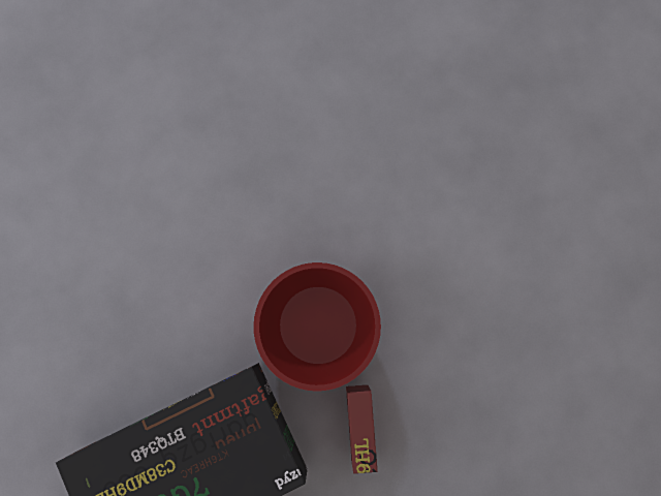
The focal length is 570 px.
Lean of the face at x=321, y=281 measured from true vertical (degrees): 31 deg
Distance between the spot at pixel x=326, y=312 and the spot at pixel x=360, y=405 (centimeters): 7.4 cm
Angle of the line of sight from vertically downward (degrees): 7 deg
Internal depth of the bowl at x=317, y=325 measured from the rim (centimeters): 3.2 cm
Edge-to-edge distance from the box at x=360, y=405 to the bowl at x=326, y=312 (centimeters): 0.6 cm
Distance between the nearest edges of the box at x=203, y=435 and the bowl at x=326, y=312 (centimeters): 0.9 cm
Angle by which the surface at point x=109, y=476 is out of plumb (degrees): 90 deg
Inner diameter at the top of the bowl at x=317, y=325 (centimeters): 8.1 cm
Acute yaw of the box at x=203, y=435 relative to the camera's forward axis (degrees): 63 deg
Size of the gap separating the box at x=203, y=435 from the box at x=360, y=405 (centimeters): 3.3 cm
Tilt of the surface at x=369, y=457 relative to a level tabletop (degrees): 0 deg
